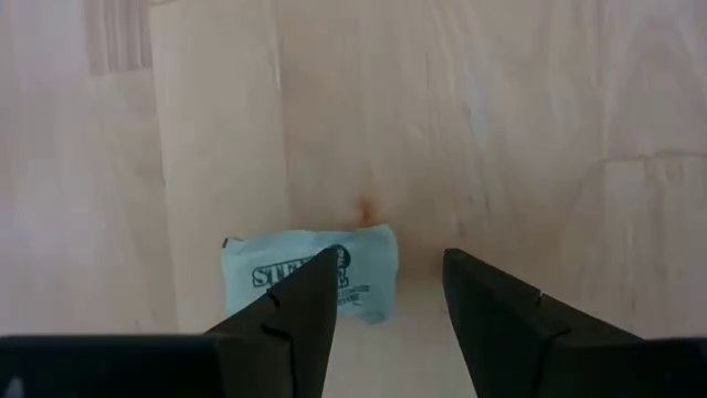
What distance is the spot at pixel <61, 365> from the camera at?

0.035 metres

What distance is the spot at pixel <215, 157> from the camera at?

0.116 metres

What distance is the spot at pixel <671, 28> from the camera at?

0.088 metres

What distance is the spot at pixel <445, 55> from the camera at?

0.099 metres

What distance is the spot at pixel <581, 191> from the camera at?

0.094 metres

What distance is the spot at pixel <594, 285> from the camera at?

0.096 metres

